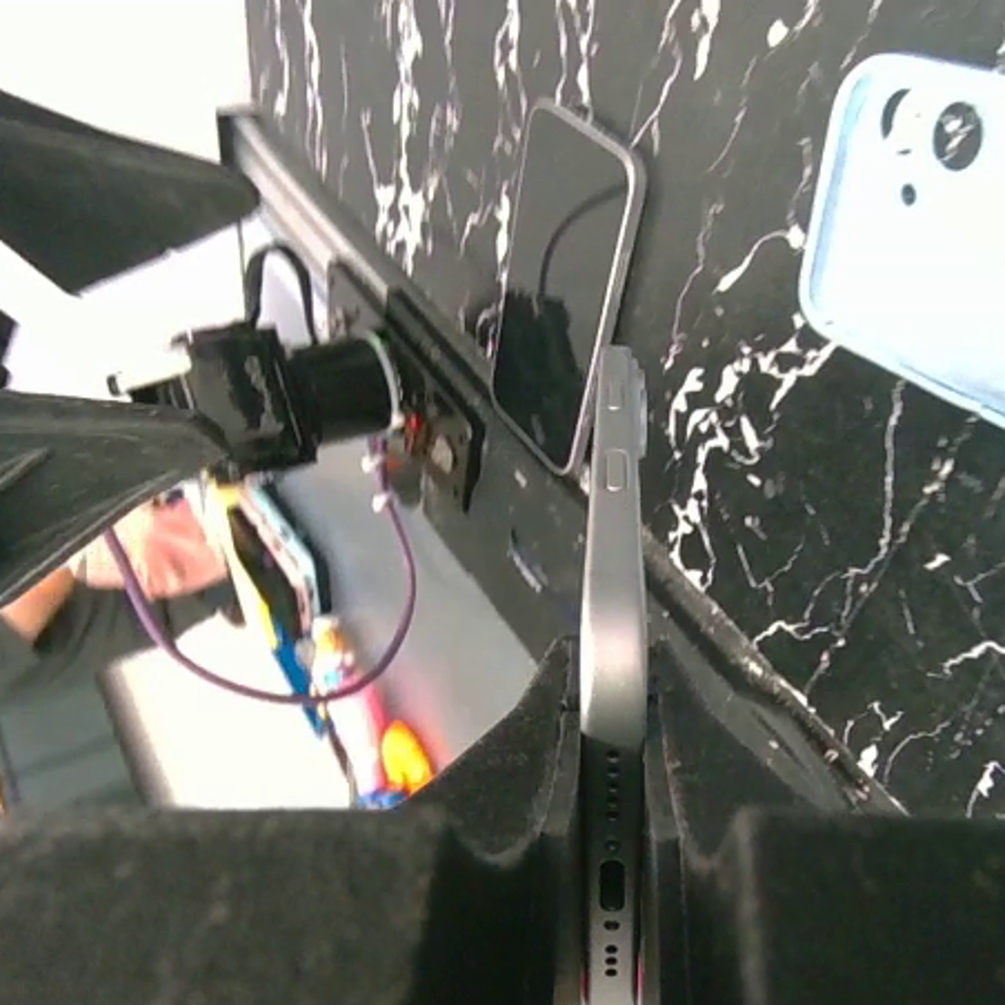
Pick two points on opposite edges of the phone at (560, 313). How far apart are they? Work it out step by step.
Real size ~ 14.7 cm
Opposite edges: (538, 453), (590, 124)
Size in pixels = sqrt((590 - 538)**2 + (453 - 124)**2) = 333 px
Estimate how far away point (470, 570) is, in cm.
55.2
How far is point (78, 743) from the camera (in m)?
2.28
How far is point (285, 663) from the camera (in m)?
0.89
